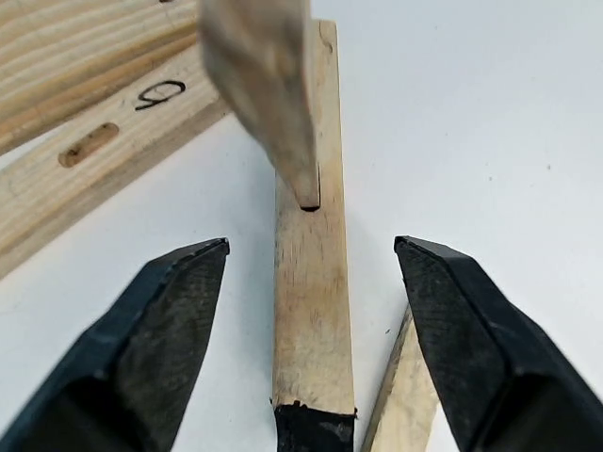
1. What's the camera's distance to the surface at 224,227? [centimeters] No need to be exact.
16 centimeters
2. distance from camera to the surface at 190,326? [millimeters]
73 millimeters
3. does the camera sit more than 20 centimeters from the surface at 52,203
No
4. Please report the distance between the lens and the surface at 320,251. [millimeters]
114 millimeters
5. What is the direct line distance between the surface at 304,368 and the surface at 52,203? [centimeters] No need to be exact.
15 centimeters
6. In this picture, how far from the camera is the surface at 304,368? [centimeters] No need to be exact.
10 centimeters
